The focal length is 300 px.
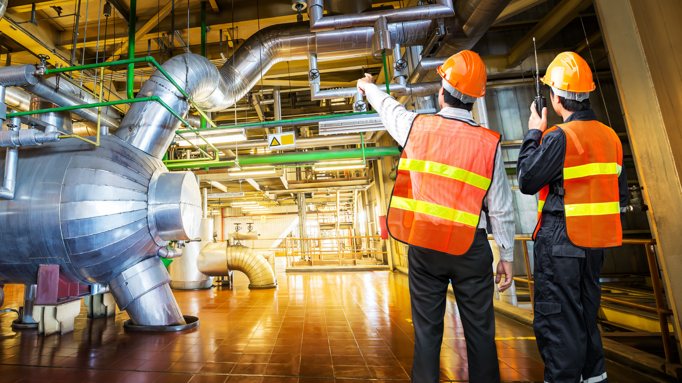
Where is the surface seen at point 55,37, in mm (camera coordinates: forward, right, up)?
(6266, -5988, 3235)

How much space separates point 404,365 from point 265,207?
1895 cm

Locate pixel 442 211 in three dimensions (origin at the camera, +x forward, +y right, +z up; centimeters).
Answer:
(154, 52, -10)

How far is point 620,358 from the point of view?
2850 mm

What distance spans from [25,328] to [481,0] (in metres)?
8.25

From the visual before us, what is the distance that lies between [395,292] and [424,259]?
5.90 m

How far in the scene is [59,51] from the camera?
6.34 metres

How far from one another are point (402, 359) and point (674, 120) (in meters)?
3.29

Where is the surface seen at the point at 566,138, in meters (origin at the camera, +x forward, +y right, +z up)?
(1.74, 1.31, 0.31)

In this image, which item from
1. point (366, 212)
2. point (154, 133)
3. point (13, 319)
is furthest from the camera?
point (366, 212)

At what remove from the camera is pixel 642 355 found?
271cm

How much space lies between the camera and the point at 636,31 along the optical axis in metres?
2.79

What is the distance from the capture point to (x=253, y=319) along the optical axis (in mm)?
5016

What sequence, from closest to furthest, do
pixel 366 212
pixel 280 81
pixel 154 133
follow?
pixel 154 133 < pixel 280 81 < pixel 366 212

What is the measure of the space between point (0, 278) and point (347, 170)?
1542 centimetres

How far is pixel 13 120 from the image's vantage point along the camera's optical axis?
3490 mm

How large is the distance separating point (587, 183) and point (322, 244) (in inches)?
1095

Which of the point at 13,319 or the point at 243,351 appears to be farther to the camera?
the point at 13,319

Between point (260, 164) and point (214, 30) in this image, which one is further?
point (260, 164)

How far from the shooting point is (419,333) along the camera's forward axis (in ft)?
5.07

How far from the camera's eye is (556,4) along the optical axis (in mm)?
7695

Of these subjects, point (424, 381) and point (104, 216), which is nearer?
point (424, 381)

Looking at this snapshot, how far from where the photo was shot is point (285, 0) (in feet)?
20.0
